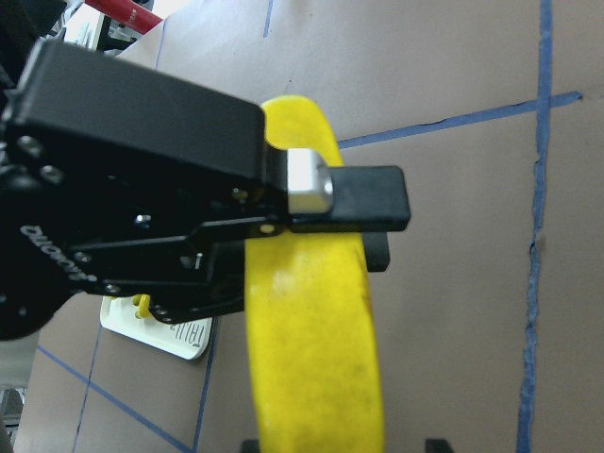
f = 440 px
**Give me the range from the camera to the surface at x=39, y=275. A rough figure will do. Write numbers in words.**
Sixteen centimetres

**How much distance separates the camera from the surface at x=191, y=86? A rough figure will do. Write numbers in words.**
Twelve centimetres

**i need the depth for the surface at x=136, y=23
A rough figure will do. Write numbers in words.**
One hundred fifteen centimetres

